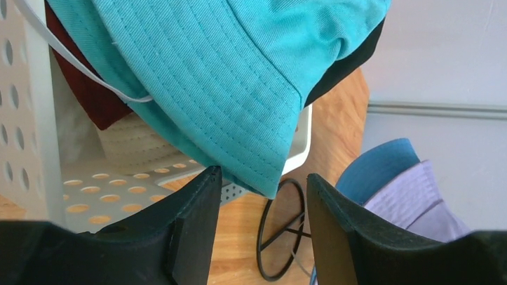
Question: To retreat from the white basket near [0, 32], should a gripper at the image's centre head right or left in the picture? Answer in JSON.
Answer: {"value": "right"}

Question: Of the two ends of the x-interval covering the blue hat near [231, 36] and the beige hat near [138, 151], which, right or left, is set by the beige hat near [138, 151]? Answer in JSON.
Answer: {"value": "left"}

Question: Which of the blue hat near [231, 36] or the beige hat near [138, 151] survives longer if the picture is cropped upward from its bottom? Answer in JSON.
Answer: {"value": "the blue hat"}

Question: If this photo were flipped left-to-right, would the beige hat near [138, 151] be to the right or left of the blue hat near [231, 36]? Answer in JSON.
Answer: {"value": "right"}

